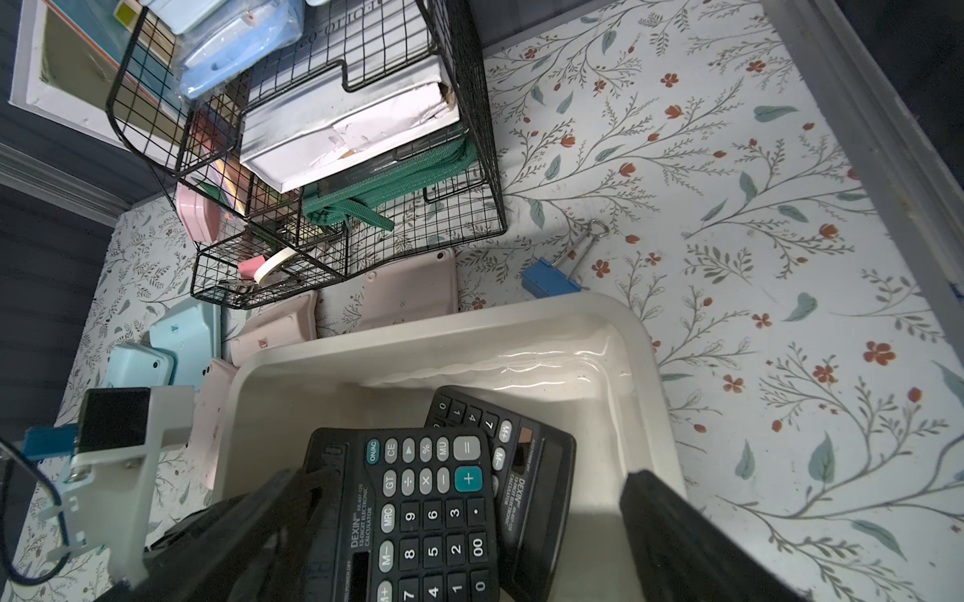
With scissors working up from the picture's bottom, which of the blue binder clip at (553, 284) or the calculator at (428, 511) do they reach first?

the calculator

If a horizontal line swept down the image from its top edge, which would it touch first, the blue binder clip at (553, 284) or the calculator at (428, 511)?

the blue binder clip

